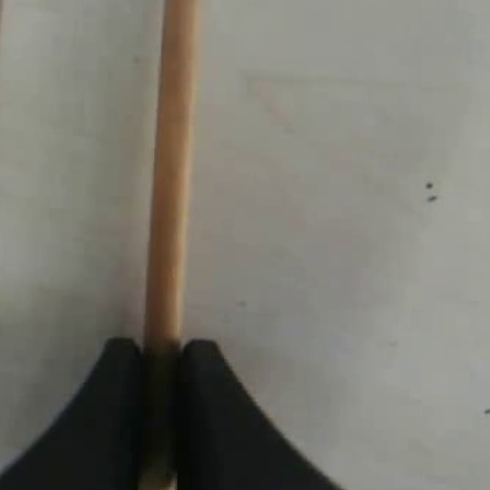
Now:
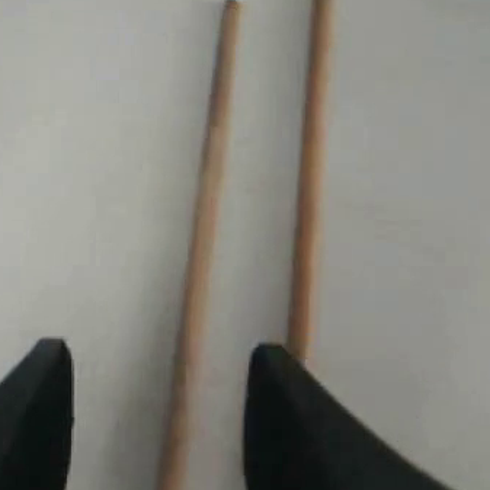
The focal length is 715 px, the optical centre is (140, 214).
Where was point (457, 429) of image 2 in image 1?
[455, 81]
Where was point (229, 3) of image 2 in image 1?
out of view
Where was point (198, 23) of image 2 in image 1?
out of view
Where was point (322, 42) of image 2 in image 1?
out of view
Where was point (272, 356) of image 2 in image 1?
on the gripper
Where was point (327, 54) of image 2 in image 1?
out of view
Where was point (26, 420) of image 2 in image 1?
on the gripper
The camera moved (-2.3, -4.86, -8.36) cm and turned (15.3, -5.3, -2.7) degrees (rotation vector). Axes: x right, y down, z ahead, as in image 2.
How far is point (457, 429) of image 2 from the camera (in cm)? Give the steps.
Same point in image 1: (455, 81)
Lens distortion: small
With the camera's turn undone = (455, 81) rotated by (-15.3, 5.3, 2.7) degrees = (535, 289)
Shift in y = 289 − 429 = -140 px
Pixels from centre = 289 − 214 = 75 px
Depth = (focal length × move down − pixels from centre × move ahead) ÷ shift = (715 × (-4.86) − 75 × (-8.36)) ÷ (-140) = (-3474.9 − (-627)) ÷ (-140) = -2847.9 ÷ (-140) = 20.3 cm
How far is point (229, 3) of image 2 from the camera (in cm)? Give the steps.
Same point in image 1: out of view, so can't triangulate
Estimated depth ≈ 22.4 cm
